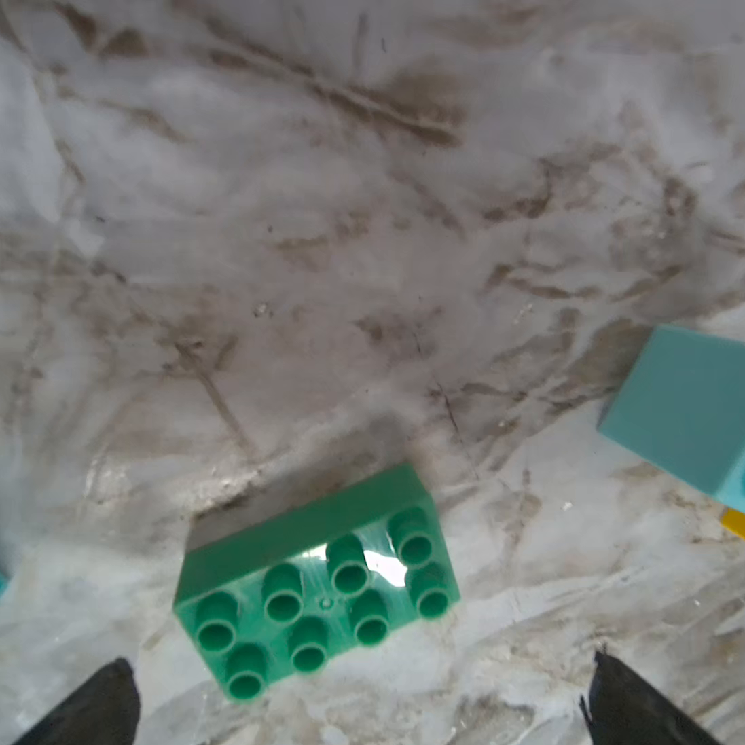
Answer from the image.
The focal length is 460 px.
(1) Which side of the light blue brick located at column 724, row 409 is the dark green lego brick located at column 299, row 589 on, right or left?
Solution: left
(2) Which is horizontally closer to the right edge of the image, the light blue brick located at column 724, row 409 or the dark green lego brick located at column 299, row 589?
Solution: the light blue brick
